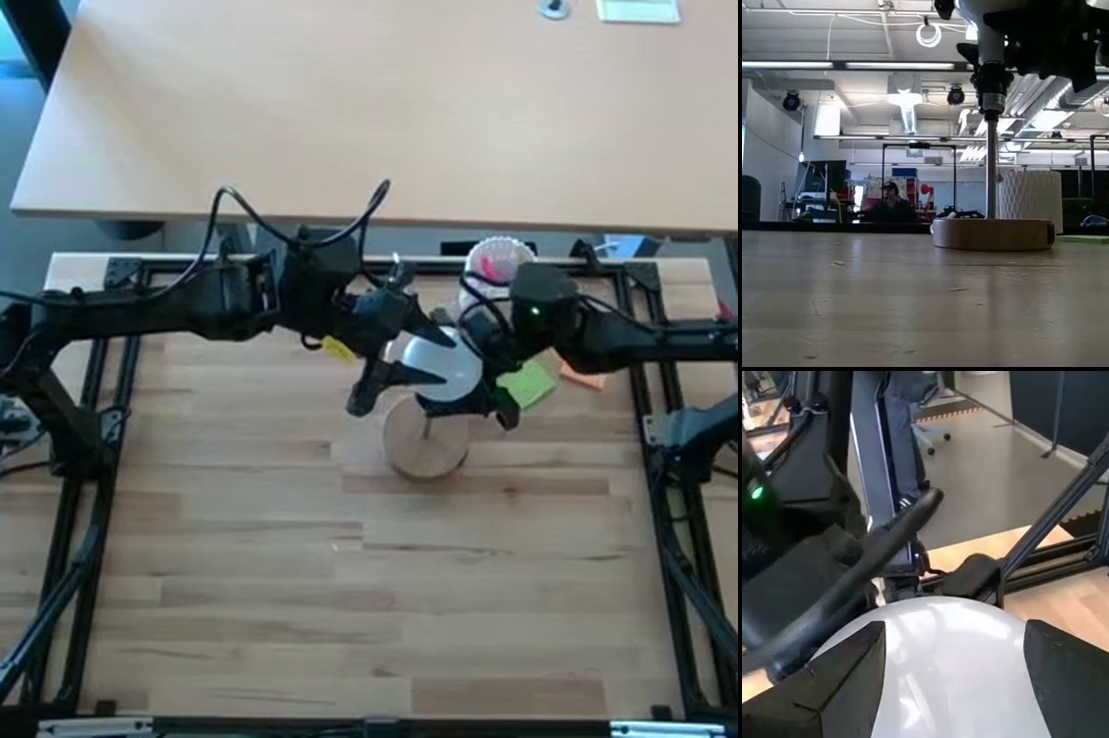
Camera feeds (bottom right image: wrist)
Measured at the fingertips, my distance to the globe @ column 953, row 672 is 1.4 cm.
